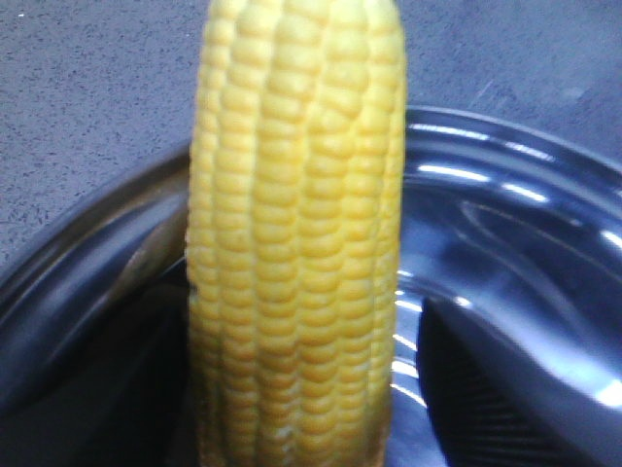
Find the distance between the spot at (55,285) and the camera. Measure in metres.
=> About 0.105 m from the camera.
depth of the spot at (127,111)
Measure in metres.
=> Maybe 0.283 m.
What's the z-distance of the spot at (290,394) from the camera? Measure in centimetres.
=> Maybe 9.3 cm.
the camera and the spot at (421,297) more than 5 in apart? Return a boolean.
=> True
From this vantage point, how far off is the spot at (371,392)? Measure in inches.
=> Maybe 3.9 in.
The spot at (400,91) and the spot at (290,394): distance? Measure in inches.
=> Best guess: 2.4 in.
